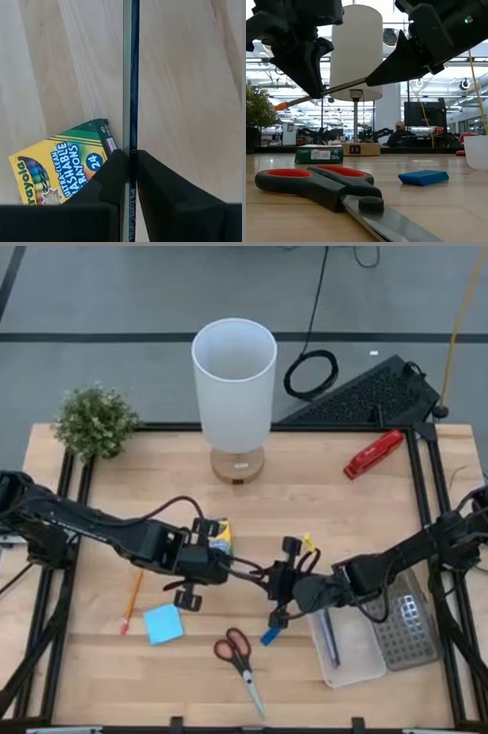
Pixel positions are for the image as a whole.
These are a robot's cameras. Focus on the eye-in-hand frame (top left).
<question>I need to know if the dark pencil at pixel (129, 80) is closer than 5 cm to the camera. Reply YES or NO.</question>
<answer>NO</answer>
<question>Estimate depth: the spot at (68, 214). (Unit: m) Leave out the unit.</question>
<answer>0.035</answer>
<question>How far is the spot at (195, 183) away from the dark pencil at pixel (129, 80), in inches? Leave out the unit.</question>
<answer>5.4</answer>
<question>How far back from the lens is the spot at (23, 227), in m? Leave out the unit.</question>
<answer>0.035</answer>
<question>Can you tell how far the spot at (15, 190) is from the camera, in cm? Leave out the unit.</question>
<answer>23.7</answer>
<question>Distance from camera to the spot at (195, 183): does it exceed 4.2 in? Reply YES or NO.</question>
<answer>YES</answer>
